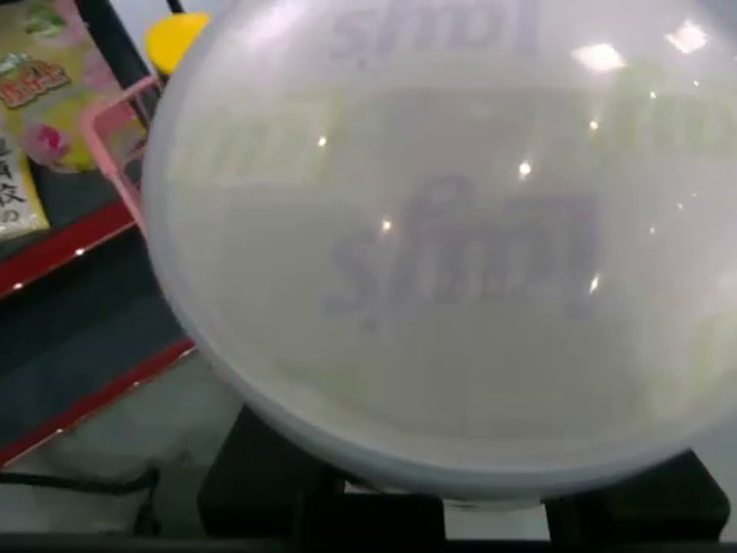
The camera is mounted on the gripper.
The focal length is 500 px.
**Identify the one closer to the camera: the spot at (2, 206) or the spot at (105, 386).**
spot at (2, 206)

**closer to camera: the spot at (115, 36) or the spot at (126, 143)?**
spot at (126, 143)

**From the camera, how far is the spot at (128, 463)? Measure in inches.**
41.8

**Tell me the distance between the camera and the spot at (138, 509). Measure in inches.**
40.9

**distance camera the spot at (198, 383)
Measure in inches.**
43.9

